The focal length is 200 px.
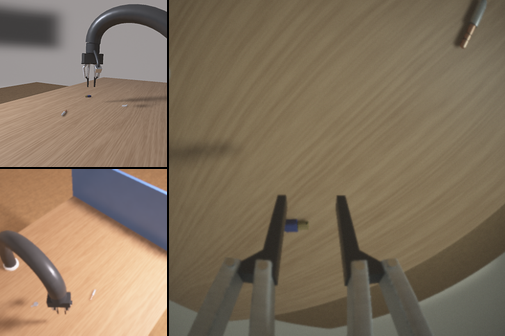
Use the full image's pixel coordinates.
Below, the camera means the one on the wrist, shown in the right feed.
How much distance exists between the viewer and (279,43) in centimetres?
14.0

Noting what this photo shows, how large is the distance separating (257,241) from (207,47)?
0.277 meters

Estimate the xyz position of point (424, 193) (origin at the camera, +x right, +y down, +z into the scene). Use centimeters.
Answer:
(11.9, 3.4, 25.7)

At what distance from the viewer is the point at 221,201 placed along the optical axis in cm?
23.3

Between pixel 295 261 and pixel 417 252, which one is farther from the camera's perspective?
pixel 417 252

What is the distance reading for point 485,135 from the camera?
0.702ft

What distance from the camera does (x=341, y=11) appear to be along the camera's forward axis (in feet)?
0.428

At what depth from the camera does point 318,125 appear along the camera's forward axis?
0.188 m

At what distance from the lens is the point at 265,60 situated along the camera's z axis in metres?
0.147

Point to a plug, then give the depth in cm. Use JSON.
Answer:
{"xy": [295, 225], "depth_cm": 25.0}

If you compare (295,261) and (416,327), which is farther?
(295,261)

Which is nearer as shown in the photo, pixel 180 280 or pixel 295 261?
pixel 295 261

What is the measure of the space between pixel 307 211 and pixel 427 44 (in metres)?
0.235

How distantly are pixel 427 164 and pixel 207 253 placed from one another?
1.324 ft

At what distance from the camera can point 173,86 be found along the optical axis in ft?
0.466

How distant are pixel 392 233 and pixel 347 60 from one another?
0.848ft

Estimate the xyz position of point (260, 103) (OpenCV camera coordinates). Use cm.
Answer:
(-6.9, -5.9, 16.9)

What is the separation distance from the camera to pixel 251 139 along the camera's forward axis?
0.618 ft
